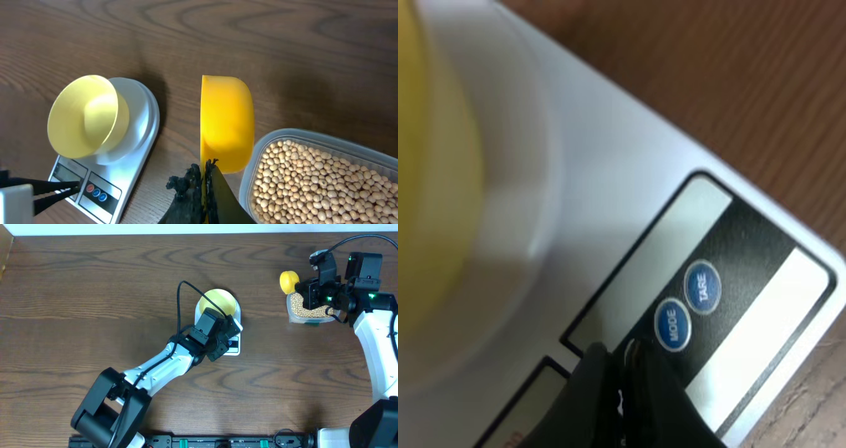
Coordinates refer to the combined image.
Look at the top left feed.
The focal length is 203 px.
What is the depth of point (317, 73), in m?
0.288
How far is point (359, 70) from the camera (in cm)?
27.4
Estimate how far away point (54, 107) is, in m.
0.292
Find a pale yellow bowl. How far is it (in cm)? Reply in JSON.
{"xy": [84, 115], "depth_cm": 32.7}
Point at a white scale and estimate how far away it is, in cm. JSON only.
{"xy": [140, 118], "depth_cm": 30.0}
